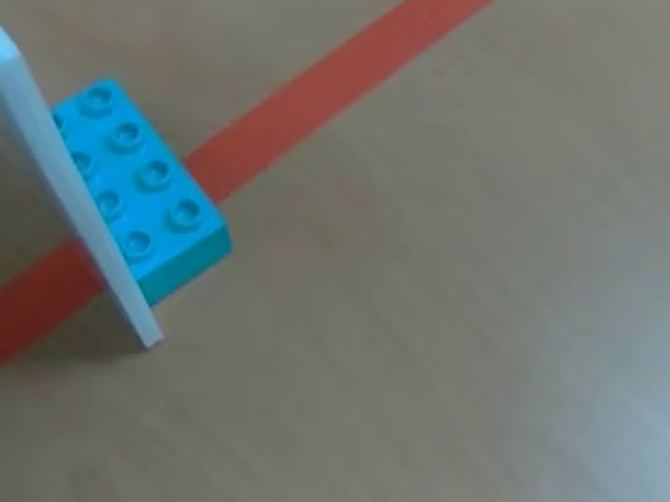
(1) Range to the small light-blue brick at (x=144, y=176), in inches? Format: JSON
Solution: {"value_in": 11.2}
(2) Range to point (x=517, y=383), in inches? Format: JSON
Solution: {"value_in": 10.8}
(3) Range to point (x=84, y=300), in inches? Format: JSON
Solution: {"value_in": 11.6}
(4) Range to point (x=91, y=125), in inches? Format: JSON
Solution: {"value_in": 11.6}
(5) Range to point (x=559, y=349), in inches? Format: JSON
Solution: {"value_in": 10.9}
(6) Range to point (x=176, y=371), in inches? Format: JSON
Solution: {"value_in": 11.2}
